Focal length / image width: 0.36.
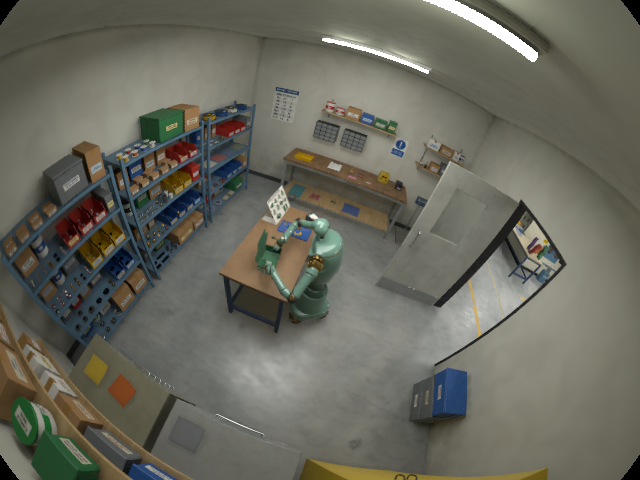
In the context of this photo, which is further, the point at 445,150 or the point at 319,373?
the point at 445,150

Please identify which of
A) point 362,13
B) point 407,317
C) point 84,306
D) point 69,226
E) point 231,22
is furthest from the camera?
point 407,317

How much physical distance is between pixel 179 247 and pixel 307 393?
2451 mm

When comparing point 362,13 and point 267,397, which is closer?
point 362,13

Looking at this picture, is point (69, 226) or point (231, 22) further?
point (231, 22)

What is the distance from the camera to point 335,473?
895 mm

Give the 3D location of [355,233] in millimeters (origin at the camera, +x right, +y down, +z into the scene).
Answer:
(640, -117, 4154)

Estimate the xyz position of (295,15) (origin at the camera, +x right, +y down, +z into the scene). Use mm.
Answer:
(-178, -1631, 1117)

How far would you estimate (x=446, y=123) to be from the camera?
3147mm

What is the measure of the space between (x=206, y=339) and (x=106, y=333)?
1.239 meters

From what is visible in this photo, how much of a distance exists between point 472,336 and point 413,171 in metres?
3.063

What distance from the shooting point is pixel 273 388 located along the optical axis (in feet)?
6.605

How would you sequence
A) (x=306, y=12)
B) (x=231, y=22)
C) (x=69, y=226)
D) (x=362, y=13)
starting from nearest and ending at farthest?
1. (x=362, y=13)
2. (x=306, y=12)
3. (x=69, y=226)
4. (x=231, y=22)

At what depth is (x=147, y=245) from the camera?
2.097m

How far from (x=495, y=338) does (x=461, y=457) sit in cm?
126.8

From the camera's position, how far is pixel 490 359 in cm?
165.2

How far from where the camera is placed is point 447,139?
10.856ft

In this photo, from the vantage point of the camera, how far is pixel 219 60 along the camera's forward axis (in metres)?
2.371

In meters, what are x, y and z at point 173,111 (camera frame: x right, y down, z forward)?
(-1.531, -1.343, 1.827)

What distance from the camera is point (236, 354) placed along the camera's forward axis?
2.176 meters

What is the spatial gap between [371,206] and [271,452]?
4.327 meters

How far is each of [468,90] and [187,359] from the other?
437.7 centimetres

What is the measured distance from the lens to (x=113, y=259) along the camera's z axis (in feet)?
5.893
